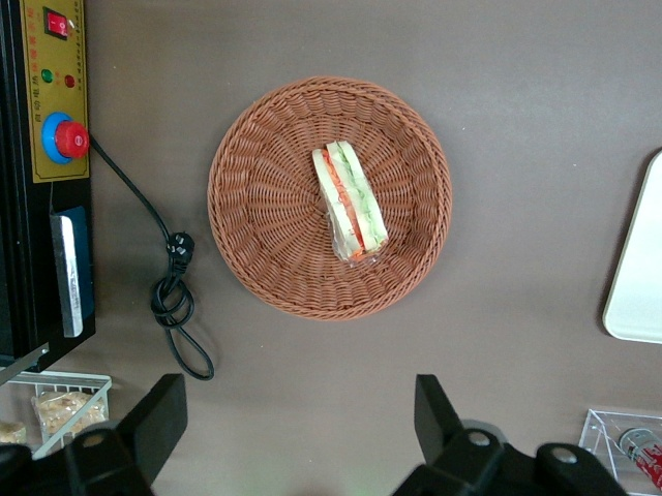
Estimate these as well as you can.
which is longer irl, the sandwich or the basket seen at x=267, y=211
=> The basket.
What 3D move in camera directions (left/right, up/down, forward/back) takes the sandwich seen at x=355, y=214 to the position of the basket seen at x=267, y=211?
=> Left: 0.110 meters, up: 0.013 meters and forward: 0.095 meters.
